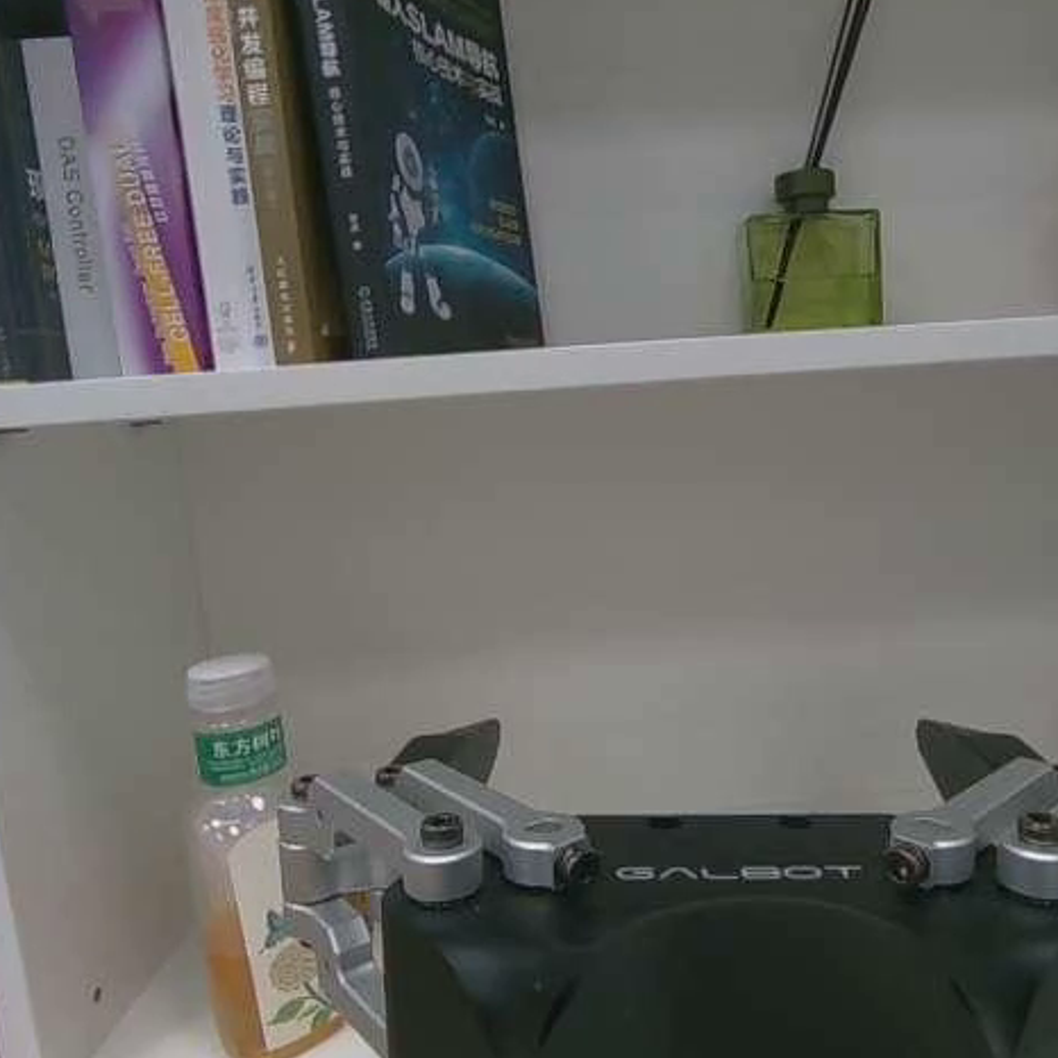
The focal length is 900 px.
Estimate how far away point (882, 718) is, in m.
0.691
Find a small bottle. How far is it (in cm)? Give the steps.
Position in the image: (813, 257)
Edges: (748, 250), (880, 247)
Size in the image = √((880 - 748)² + (250 - 247)²) = 132 px
Physical size ≈ 8.8 cm
Depth = focal length × physical size / size in the image = 900 × 8.8 / 132 = 60.0 cm
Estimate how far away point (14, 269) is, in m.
0.428
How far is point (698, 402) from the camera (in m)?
0.644
